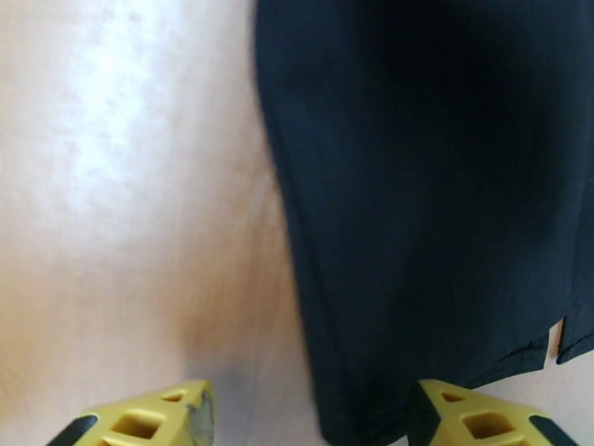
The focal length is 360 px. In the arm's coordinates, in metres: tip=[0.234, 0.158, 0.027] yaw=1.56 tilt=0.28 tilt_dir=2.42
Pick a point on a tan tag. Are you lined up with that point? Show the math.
Tan tag: at (554, 341)
Where the gripper would land: (318, 349)
Offset right in the picture ~ 0.113 m
Offset up in the picture ~ -0.026 m (measured parallel to the ground, though from here the point appears above the landing spot)
Picture right, in the arm's axes = (cos(yaw), sin(yaw)) = (cos(1.56), sin(1.56)) = (0.011, 1.000)
Picture up, in the arm's axes = (-sin(yaw), cos(yaw)) = (-1.000, 0.011)
Move = offset right * picture right + offset up * picture up = 0.113 * (0.011, 1.000) + (-0.026) * (-1.000, 0.011) = (0.027, 0.113) m
Goal = tip + move = (0.234, 0.158) + (0.027, 0.113) = (0.261, 0.271) m
Length of the move = sqrt(0.027**2 + 0.113**2) = 0.116 m
Lined up (within 0.02 m)? 0.116 >= 0.02, so no
